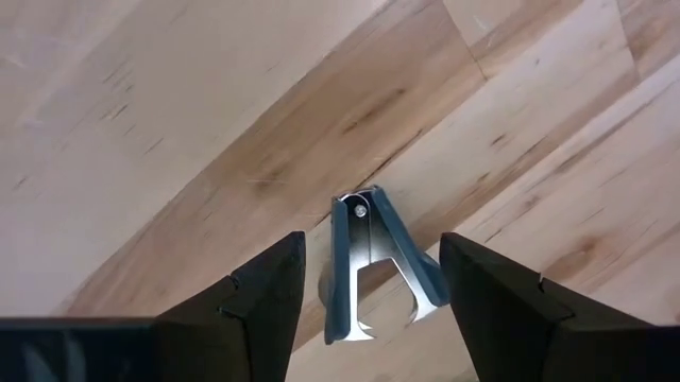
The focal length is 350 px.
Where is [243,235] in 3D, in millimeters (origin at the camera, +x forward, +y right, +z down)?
(128, -37, 15)

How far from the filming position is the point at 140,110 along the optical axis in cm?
10.3

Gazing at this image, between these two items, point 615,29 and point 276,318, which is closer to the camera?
point 276,318

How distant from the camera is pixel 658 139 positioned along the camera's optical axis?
14.8cm

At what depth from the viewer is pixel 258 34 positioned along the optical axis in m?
0.100

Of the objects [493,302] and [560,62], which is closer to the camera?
[493,302]

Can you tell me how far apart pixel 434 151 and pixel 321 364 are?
0.116 metres

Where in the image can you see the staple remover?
[374,264]

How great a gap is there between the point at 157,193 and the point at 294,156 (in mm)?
48

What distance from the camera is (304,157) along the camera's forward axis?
0.120 metres

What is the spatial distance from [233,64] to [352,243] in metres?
0.069

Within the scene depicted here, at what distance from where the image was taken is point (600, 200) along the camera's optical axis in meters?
0.156

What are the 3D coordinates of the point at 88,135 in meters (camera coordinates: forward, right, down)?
(0.103, -0.077, -0.018)

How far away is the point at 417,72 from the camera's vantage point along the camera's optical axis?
4.49 inches

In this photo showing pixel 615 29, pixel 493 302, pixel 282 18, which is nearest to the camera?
pixel 493 302

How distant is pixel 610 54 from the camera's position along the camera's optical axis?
0.411ft

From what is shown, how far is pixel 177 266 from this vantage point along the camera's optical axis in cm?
12.9
